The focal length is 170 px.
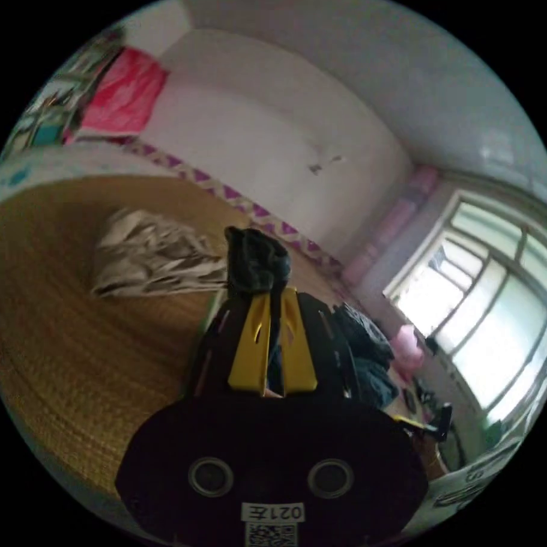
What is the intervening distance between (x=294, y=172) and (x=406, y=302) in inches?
90.45

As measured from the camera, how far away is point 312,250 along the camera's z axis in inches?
100.30

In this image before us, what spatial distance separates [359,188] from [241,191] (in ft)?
5.460

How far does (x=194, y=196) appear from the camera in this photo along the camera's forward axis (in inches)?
56.75

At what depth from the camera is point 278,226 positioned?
234.5 centimetres

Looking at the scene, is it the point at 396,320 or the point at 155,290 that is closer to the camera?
the point at 155,290

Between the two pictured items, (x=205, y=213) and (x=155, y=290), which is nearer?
(x=155, y=290)

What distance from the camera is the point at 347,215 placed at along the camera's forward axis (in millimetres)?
2315

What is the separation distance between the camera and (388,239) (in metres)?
2.127

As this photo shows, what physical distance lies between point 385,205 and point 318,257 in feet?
4.621

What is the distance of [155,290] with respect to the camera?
418 millimetres

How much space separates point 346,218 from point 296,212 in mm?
780

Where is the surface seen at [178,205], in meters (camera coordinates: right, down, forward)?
(-0.663, -0.478, 1.028)

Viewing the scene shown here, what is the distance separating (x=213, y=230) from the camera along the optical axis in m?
1.052

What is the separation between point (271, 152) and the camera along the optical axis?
6.105 ft

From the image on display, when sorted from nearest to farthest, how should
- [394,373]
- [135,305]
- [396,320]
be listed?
1. [135,305]
2. [394,373]
3. [396,320]

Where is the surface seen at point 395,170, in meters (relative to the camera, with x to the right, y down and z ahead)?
(1.878, -1.633, 1.941)

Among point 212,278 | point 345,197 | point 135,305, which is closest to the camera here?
point 135,305

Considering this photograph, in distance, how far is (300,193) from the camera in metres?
2.147

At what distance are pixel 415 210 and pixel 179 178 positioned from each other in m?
3.186

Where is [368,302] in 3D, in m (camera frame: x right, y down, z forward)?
(1.320, 0.385, 2.095)

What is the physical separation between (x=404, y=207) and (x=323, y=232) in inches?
52.94

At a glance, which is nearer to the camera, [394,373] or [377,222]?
[394,373]
